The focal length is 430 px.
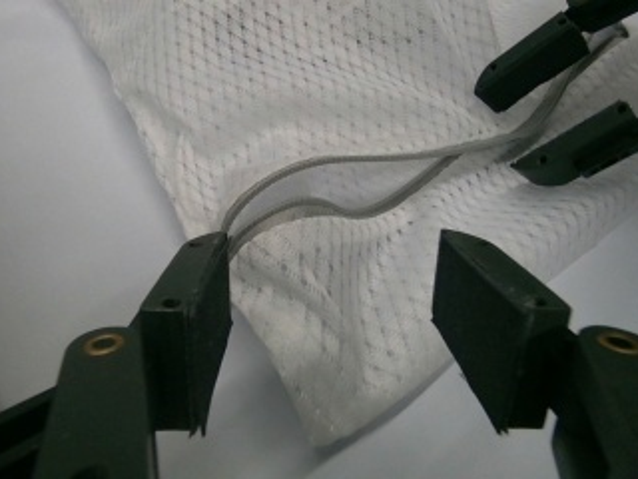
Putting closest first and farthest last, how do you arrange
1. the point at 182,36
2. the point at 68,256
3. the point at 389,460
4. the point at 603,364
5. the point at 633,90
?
1. the point at 603,364
2. the point at 389,460
3. the point at 68,256
4. the point at 182,36
5. the point at 633,90

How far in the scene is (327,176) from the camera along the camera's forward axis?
0.17 metres

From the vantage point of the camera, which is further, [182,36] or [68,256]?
[182,36]

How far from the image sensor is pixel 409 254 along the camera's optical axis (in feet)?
0.52

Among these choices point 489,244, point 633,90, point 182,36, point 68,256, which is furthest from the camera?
point 633,90

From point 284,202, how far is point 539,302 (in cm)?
10.1

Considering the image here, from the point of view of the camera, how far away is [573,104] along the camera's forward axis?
212 mm

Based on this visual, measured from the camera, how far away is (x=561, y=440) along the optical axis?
0.222 ft

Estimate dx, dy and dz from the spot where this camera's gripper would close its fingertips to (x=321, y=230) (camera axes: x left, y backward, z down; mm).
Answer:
(1, -29, -10)

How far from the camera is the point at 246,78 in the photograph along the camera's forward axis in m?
0.18

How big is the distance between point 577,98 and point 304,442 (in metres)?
0.20

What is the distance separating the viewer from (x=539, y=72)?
0.604 feet

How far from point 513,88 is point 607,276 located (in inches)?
3.31

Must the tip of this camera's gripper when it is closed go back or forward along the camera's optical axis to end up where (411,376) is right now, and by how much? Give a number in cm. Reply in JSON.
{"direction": "forward", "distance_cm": 2.1}

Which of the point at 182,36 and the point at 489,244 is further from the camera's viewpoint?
the point at 182,36

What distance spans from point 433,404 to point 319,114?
0.12 metres

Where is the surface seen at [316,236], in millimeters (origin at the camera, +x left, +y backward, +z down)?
(1, -140, -1)

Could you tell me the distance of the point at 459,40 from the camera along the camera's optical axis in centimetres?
20.9

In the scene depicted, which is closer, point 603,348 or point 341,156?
point 603,348

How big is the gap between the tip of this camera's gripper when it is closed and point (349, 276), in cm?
3.2

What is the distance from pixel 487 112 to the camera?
0.20 meters

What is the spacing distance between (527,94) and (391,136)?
0.06 metres

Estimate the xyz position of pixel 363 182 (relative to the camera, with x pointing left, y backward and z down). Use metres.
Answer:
(-0.017, -0.172, -0.022)

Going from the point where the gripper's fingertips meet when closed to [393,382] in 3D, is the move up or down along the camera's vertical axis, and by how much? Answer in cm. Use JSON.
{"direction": "down", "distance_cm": 3.6}

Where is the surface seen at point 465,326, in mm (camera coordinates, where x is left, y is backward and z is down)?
(-29, -88, 17)

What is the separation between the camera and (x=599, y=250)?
171mm

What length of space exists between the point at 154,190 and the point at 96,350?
120 mm
